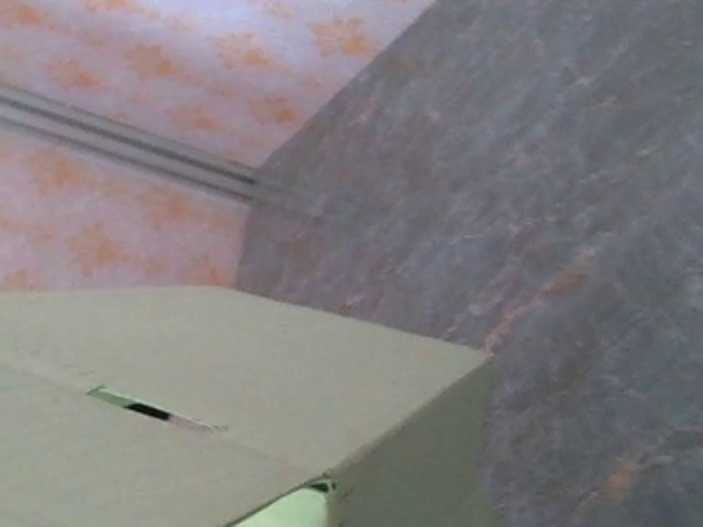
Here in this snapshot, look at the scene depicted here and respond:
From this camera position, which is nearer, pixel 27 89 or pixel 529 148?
pixel 529 148

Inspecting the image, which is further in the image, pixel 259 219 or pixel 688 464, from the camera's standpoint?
pixel 259 219

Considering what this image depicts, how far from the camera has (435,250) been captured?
470 millimetres

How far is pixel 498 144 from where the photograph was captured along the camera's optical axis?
442mm

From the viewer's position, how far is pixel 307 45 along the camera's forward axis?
64.0cm

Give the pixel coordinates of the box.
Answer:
(267, 391)

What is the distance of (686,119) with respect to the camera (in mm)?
324

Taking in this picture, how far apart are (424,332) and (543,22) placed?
18.9cm

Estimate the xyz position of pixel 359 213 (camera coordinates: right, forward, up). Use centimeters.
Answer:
(0.5, 58.8, 3.8)

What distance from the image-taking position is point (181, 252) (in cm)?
83.3

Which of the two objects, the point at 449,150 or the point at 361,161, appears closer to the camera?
the point at 449,150

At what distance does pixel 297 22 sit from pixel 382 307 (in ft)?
0.832

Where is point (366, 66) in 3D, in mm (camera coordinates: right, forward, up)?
(12, 653, 166)

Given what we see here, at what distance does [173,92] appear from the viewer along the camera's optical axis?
2.429 feet

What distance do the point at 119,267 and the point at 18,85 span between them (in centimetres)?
21.0

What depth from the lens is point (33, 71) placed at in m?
0.734

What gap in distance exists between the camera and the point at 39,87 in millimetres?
760

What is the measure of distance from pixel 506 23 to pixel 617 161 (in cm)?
15.7
